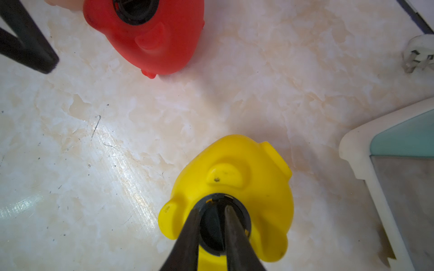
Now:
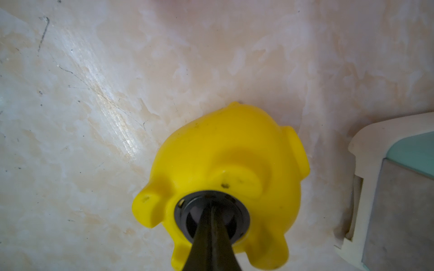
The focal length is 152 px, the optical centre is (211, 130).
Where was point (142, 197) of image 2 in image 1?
[165, 208]
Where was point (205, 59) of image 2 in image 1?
[201, 116]
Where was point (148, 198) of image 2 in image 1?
[169, 207]
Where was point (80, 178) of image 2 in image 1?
[112, 235]
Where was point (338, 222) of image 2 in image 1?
[378, 244]
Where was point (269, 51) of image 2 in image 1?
[245, 100]
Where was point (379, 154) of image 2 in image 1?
[364, 152]
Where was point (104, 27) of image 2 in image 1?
[134, 112]
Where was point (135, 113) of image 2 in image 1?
[155, 166]
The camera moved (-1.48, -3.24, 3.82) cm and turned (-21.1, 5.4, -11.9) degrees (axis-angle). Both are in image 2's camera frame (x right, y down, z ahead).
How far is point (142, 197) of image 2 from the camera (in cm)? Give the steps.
In image 1: (165, 208)
Lens distortion: small, but non-square pixels can throw off triangulation
Estimated depth ≈ 8.3 cm
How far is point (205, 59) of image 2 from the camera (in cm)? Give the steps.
In image 1: (201, 116)
Lens distortion: small, but non-square pixels can throw off triangulation
Estimated depth ≈ 15.7 cm
